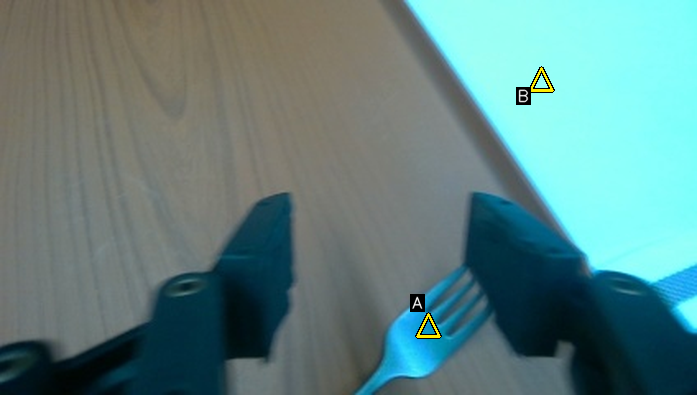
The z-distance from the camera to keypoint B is 21.5 centimeters.
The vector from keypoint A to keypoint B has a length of 16.4 centimeters.
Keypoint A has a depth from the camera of 14.9 centimeters.
